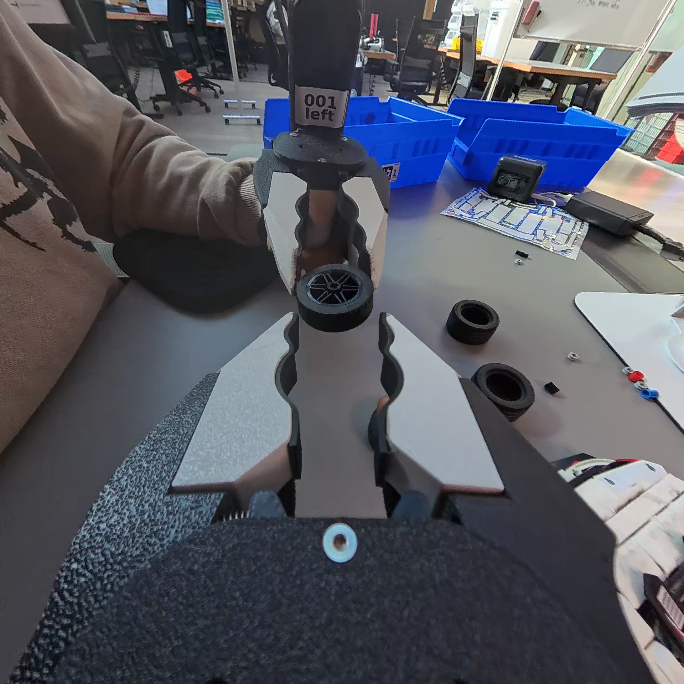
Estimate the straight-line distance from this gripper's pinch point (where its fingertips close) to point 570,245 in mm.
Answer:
444

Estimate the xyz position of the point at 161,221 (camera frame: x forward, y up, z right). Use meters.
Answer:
(0.327, 0.138, -0.205)

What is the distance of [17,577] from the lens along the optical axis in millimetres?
143

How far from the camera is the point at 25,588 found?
0.462 ft

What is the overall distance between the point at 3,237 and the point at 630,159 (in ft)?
18.183

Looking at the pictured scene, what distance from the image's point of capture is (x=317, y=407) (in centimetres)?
21.8

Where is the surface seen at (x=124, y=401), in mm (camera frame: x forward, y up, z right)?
(212, -44, -160)

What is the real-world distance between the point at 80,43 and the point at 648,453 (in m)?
0.977

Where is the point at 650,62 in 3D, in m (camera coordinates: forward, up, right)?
(3.591, 3.493, 3.858)

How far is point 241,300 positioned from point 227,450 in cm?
24.5

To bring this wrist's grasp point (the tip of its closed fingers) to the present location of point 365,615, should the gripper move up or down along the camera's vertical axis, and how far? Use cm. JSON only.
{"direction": "down", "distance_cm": 5.4}

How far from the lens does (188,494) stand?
0.061 m

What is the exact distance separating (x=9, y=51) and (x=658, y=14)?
11.548 ft

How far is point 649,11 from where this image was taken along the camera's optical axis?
191.4 cm

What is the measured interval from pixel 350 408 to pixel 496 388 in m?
0.123

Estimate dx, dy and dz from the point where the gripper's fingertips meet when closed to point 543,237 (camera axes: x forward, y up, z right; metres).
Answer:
(0.272, 0.141, 0.298)

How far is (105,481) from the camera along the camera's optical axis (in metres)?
0.175

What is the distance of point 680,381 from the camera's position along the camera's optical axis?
0.252 metres

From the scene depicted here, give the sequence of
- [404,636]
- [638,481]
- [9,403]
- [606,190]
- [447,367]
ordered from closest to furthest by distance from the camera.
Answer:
1. [404,636]
2. [447,367]
3. [638,481]
4. [9,403]
5. [606,190]

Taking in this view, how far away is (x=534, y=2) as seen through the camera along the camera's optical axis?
1944 millimetres

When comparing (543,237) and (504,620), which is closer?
(504,620)

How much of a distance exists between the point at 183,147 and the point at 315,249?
21.9cm

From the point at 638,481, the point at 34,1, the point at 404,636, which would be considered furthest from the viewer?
the point at 34,1

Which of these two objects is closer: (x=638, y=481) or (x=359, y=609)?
(x=359, y=609)

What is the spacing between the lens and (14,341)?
0.176 m

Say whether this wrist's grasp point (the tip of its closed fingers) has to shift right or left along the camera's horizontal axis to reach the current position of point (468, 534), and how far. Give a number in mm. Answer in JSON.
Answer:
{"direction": "right", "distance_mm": 22}
